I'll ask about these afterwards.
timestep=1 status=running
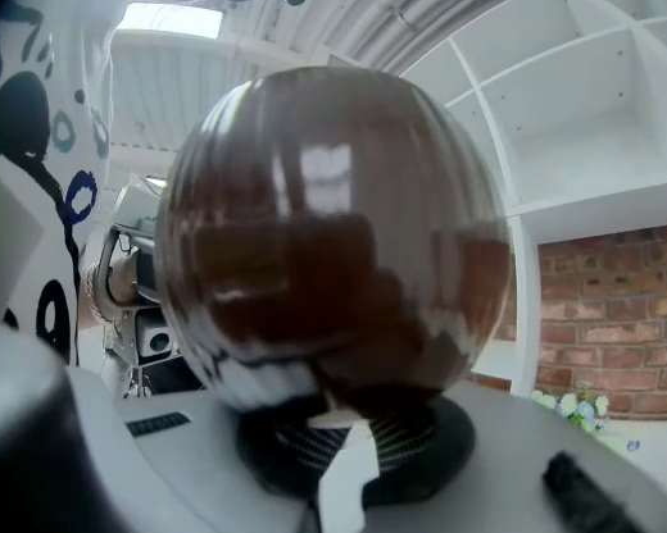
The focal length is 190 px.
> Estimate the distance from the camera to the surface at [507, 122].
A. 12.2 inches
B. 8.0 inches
A
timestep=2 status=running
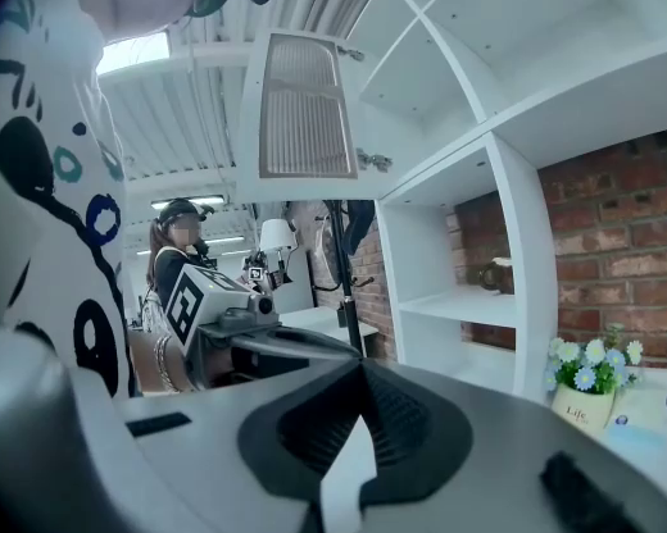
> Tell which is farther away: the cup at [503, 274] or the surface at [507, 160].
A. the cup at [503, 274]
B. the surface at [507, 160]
A
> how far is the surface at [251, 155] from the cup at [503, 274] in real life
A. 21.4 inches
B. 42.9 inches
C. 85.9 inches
A
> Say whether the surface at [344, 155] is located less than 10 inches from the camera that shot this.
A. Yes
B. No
B
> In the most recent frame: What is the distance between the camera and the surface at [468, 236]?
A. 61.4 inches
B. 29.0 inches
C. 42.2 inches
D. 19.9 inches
D
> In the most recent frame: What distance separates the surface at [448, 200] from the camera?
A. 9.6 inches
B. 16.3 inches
B
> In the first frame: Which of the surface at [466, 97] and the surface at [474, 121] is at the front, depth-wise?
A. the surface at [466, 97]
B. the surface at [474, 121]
A
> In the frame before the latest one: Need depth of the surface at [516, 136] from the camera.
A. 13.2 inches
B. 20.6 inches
A
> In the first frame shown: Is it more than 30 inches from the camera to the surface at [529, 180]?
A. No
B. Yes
A
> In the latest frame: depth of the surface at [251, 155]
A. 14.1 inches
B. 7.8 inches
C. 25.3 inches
A
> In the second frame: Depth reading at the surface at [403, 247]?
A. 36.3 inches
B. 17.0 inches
B
